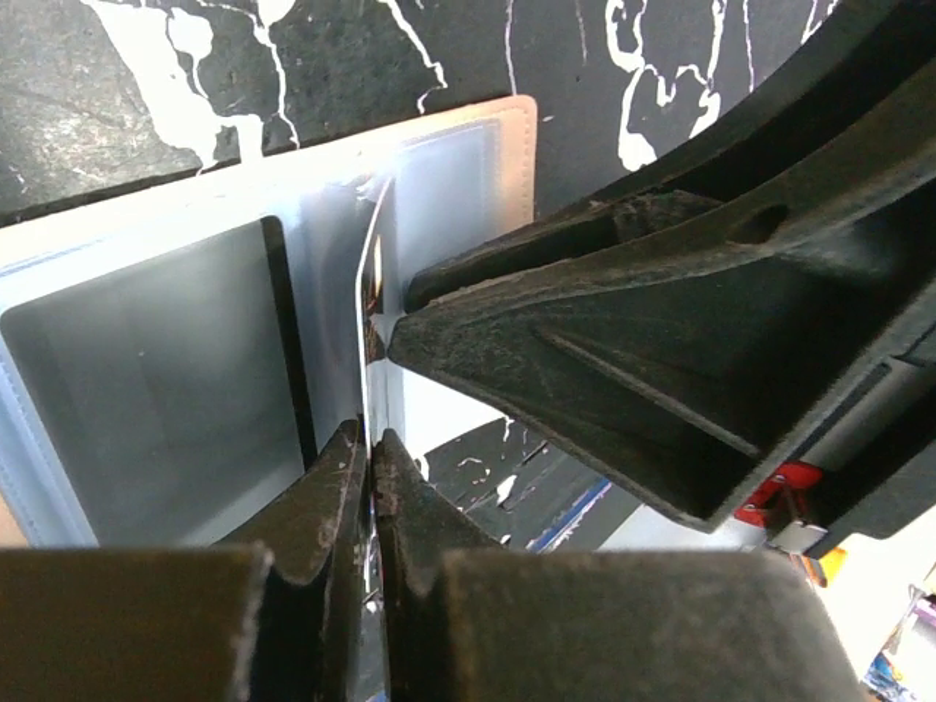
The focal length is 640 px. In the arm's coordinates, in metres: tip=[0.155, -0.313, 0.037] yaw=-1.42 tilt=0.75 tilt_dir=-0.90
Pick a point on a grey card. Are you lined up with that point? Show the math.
Grey card: at (149, 395)
Spot straight below the gripper: (313, 391)
Offset right in the picture ≈ -0.042 m
Offset up in the picture ≈ 0.016 m
Picture right, in the arm's axes = (cos(yaw), sin(yaw)) = (cos(-1.42), sin(-1.42)) = (0.150, -0.989)
Picture up, in the arm's axes = (-sin(yaw), cos(yaw)) = (0.989, 0.150)
Move = offset right × picture right + offset up × picture up = -0.042 × (0.150, -0.989) + 0.016 × (0.989, 0.150) = (0.010, 0.044) m
Target = tip + move = (0.155, -0.313) + (0.010, 0.044) = (0.165, -0.269) m
Distance to move = √(0.010² + 0.044²) = 0.045 m
Lined up (within 0.02 m)? 0.045 ≥ 0.02, so no
